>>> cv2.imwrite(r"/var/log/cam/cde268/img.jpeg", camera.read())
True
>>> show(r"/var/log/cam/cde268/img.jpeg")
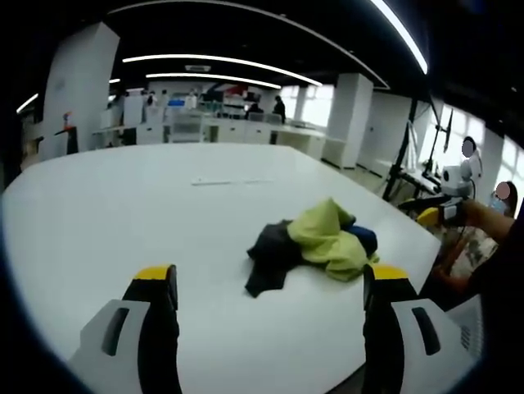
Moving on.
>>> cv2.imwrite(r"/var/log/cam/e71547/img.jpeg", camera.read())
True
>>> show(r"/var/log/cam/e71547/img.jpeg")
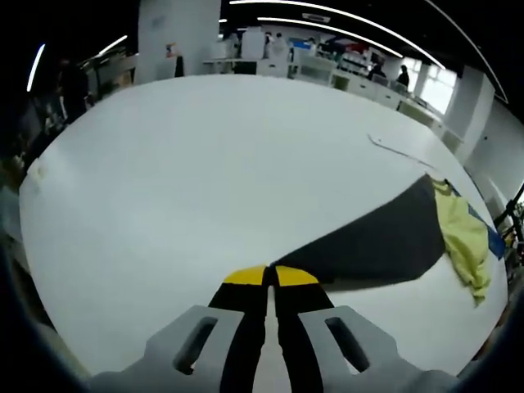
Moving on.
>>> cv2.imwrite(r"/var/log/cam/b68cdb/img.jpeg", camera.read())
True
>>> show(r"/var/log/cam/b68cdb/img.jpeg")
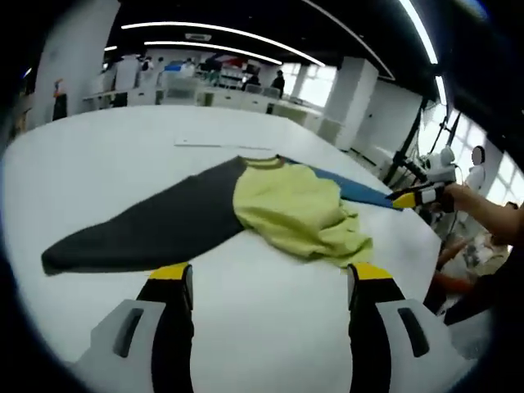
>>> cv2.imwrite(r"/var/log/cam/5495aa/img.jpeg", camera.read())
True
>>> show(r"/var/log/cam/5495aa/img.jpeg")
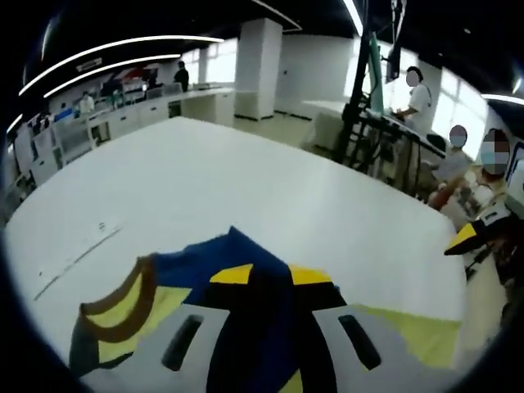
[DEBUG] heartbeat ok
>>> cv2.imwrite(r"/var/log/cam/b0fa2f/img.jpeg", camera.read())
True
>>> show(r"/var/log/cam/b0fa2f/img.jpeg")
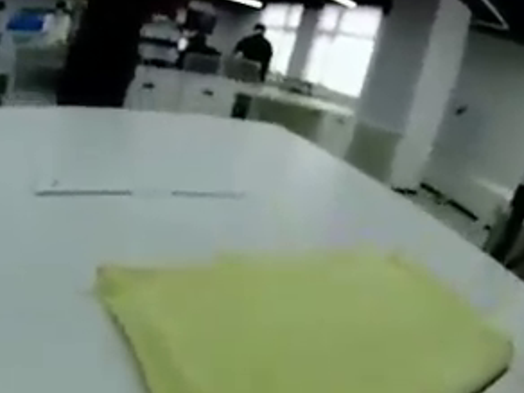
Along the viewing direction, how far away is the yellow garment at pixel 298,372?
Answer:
about 0.24 m
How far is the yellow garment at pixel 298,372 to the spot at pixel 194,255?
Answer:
about 0.16 m
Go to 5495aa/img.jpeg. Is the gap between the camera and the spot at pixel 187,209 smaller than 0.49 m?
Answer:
yep
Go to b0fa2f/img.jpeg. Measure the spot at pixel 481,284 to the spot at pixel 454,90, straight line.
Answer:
about 5.13 m
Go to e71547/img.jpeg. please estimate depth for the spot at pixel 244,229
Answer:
about 0.19 m
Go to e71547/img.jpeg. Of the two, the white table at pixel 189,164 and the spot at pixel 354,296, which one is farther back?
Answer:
the white table at pixel 189,164
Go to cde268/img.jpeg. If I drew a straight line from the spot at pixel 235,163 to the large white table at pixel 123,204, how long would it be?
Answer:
about 0.50 m
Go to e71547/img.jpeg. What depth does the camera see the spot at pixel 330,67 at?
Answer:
about 1.61 m
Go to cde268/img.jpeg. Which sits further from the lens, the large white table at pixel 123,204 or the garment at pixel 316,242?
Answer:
the large white table
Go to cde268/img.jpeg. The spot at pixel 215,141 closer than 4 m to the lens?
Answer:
yep
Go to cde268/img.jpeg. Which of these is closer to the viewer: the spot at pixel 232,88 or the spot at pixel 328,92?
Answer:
the spot at pixel 328,92
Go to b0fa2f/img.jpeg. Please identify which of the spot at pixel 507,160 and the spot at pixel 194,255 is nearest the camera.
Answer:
the spot at pixel 194,255
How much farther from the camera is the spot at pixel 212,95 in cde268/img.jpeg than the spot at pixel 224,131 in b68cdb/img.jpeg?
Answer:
4.63 m
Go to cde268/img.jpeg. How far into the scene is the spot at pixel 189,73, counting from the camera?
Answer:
about 4.77 m
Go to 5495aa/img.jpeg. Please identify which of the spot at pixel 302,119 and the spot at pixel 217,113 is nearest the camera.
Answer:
the spot at pixel 217,113
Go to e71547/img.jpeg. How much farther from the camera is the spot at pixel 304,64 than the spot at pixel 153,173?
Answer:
about 1.44 m
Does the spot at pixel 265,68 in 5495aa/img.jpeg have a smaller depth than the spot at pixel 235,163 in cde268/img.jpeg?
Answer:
nope
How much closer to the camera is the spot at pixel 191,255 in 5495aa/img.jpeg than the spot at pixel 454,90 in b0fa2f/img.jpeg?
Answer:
4.56 m
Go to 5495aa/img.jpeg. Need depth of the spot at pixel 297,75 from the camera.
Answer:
about 3.87 m
